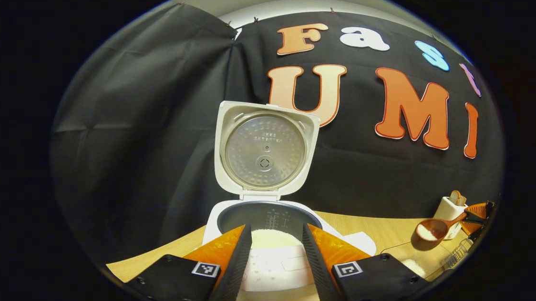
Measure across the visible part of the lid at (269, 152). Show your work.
Actual span ≈ 24.3 cm
Opposite edges: (214, 148), (312, 156)
Span in pixels = √((312 - 214)² + (156 - 148)²) = 98 px
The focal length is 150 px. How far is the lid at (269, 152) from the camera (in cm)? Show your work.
Distance = focal length × actual span / span in pixels = 150 × 24.3 / 98 = 37.2 cm
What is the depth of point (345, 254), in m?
0.073
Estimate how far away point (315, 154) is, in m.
0.545
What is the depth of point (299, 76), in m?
0.533
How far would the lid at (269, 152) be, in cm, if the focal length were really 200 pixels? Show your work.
Distance = focal length × actual span / span in pixels = 200 × 24.3 / 98 = 49.6 cm
